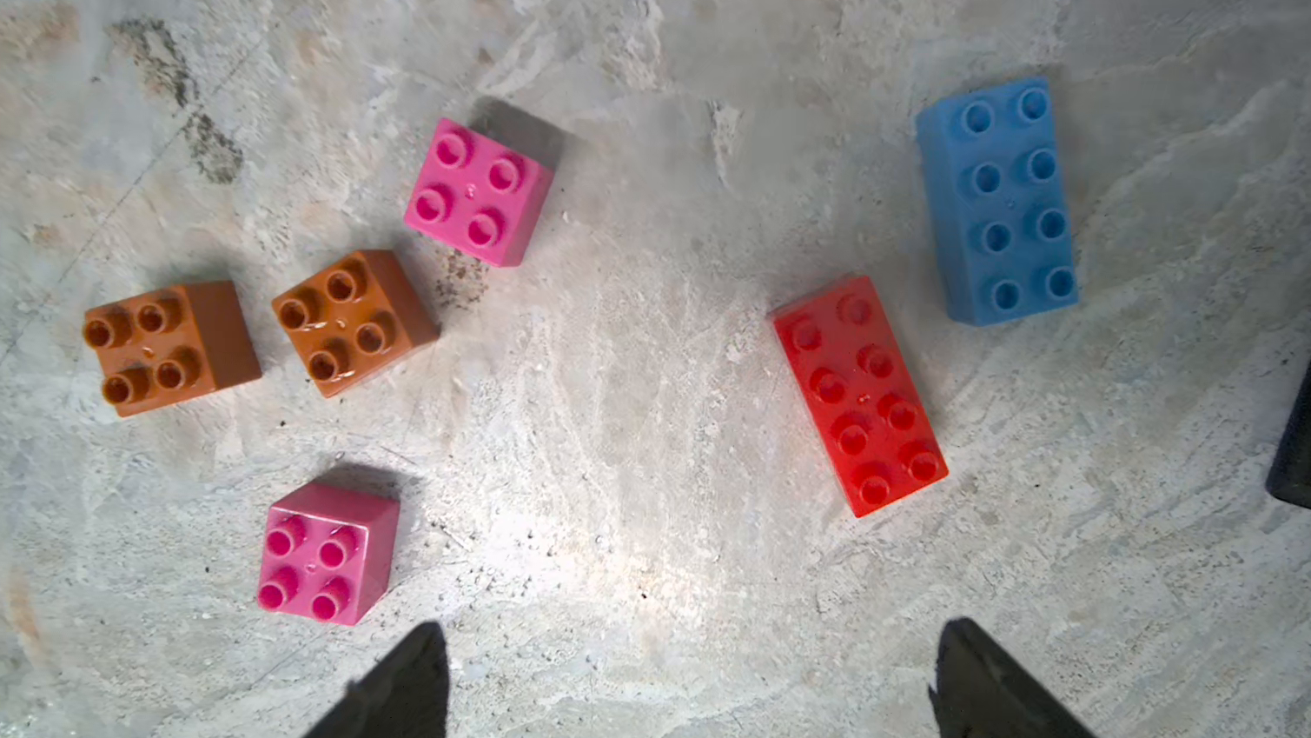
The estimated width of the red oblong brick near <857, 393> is 3.2 centimeters.
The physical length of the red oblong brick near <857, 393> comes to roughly 6.4 centimeters.
